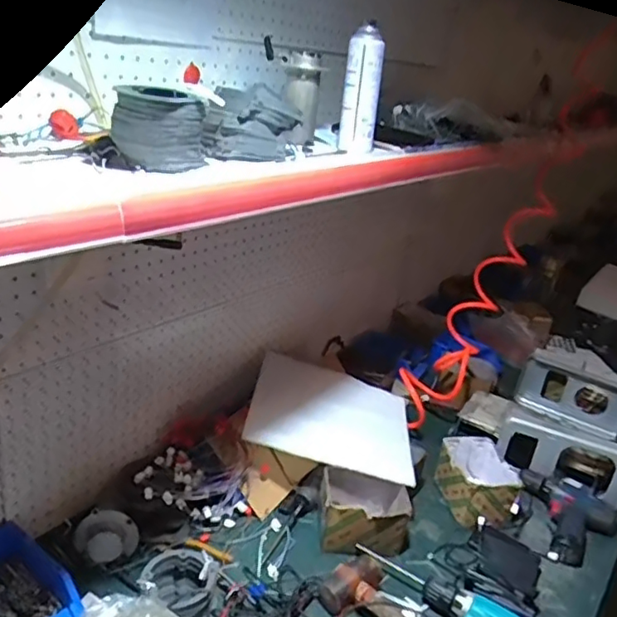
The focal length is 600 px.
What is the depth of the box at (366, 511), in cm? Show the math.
Edge pixels: (321, 511), (412, 511)
Actual span ≈ 15.8 cm
Span in the image = 412 - 321 = 91 px
Depth = focal length * actual span / span in the image = 600 * 15.8 / 91 = 104.2 cm
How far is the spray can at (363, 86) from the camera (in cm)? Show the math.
Edge pixels: (370, 21), (355, 153)
Actual span ≈ 18.9 cm
Span in the image = sqrt((370 - 355)^2 + (153 - 21)^2) = 133 px
Depth = focal length * actual span / span in the image = 600 * 18.9 / 133 = 85.3 cm
